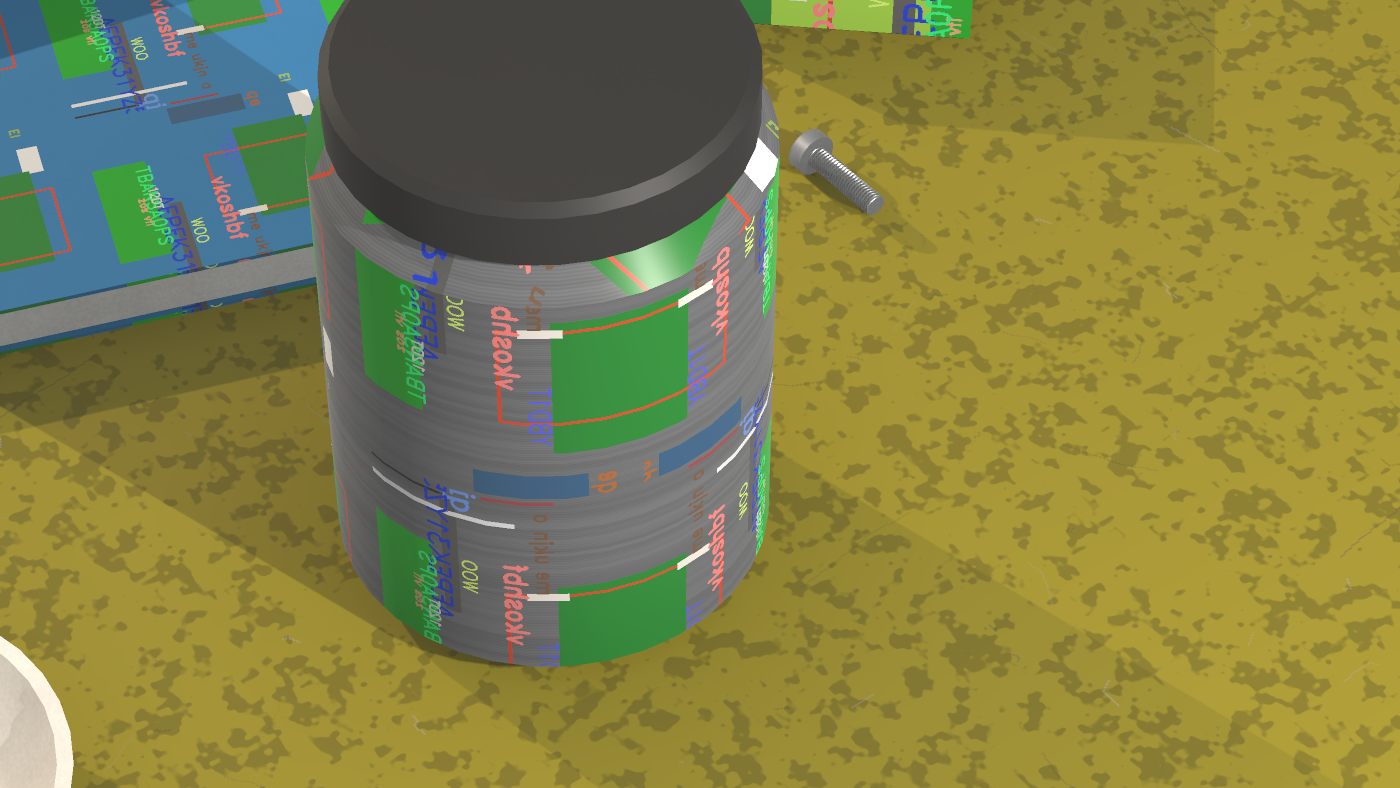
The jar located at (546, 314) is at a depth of 659 millimetres.
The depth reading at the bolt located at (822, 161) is 822 millimetres.
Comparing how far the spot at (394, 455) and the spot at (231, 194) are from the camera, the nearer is the spot at (394, 455).
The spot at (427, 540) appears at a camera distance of 711 millimetres.
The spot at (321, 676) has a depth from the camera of 734 millimetres.
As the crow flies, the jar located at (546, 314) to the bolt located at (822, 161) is 175 millimetres.
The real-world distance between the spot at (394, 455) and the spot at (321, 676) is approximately 57 millimetres.
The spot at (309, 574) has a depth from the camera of 751 millimetres.
